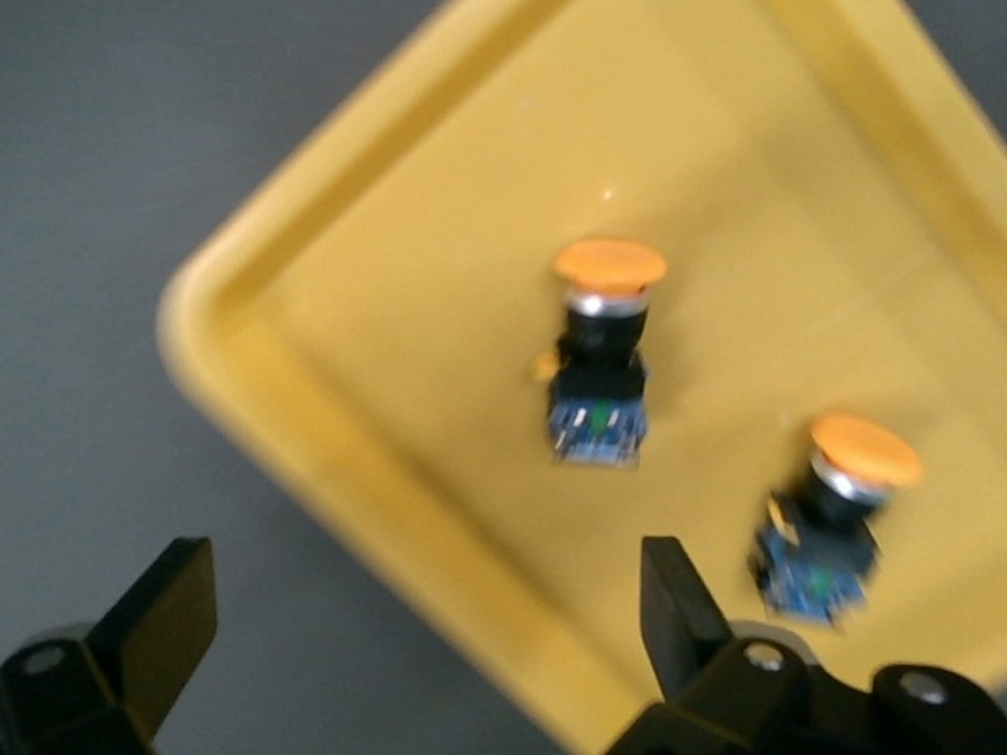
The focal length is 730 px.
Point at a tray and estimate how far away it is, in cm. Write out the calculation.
Pixel: (701, 78)
Opposite edges: (446, 635), (973, 108)
Apparent span = sqrt((973 - 446)^2 + (635 - 108)^2) = 745 px
Real span: about 27.4 cm
Depth = focal length * real span / apparent span = 730 * 27.4 / 745 = 26.8 cm
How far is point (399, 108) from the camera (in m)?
0.249
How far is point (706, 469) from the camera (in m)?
0.311
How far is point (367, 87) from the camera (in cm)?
27.4
